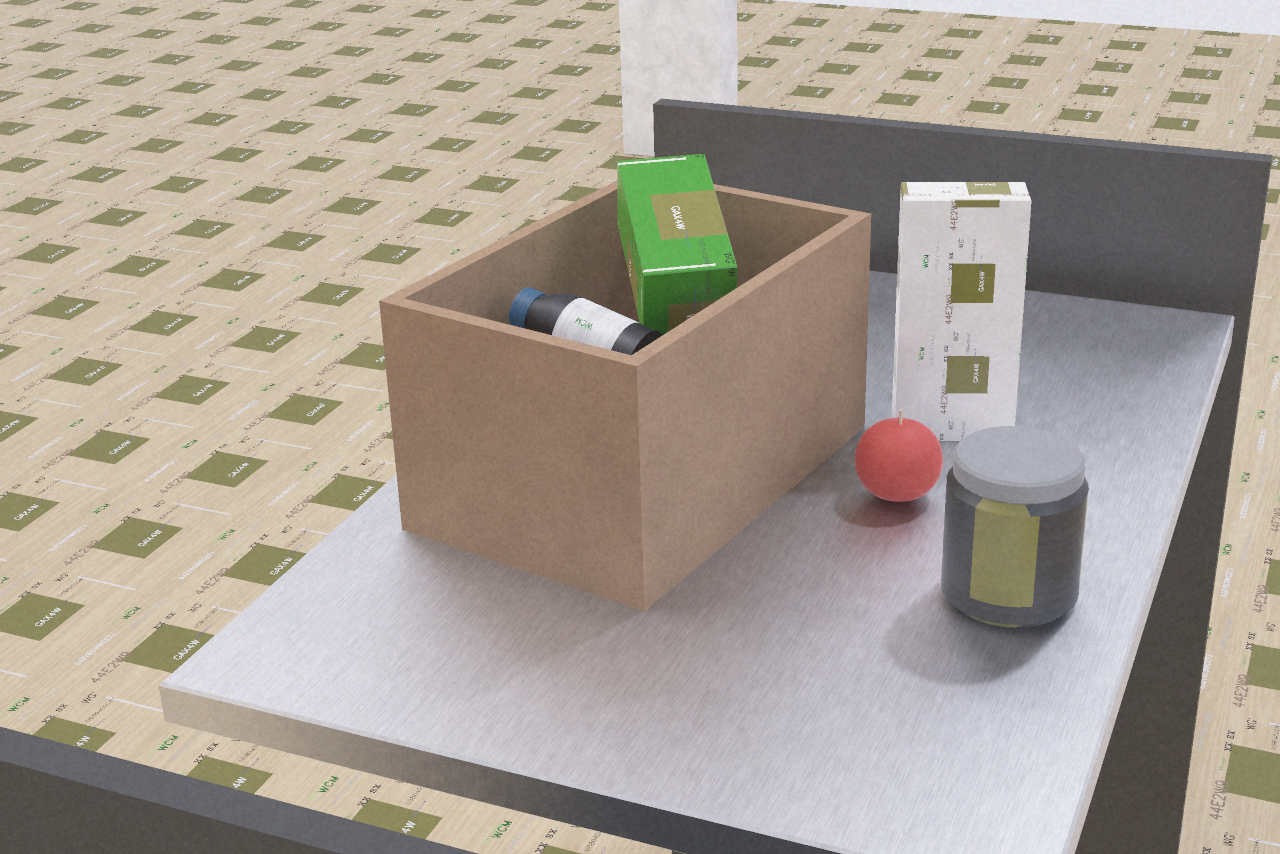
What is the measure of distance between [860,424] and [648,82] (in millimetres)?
3079

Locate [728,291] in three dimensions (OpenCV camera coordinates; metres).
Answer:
(0.060, -0.091, 1.207)

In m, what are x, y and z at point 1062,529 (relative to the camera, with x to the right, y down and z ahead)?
(0.252, 0.061, 1.071)

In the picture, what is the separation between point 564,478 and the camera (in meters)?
1.13

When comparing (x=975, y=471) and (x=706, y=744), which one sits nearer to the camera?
(x=706, y=744)

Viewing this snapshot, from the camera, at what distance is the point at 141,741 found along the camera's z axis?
231.1 centimetres

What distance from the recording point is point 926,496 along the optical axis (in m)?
1.25

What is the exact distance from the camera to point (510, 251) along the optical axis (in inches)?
49.02

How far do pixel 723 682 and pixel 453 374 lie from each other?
0.26m

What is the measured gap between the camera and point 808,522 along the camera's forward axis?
1226 mm

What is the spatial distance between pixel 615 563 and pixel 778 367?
18.5 centimetres

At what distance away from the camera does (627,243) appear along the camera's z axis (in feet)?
4.15

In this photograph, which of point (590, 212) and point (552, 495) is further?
point (590, 212)

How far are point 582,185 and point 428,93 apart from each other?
92.5cm

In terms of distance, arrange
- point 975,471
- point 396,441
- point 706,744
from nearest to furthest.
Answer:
point 706,744
point 975,471
point 396,441

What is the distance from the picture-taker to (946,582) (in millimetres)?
1120

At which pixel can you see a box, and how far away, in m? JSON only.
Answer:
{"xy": [673, 238], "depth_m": 1.214}

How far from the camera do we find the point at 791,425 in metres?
1.25
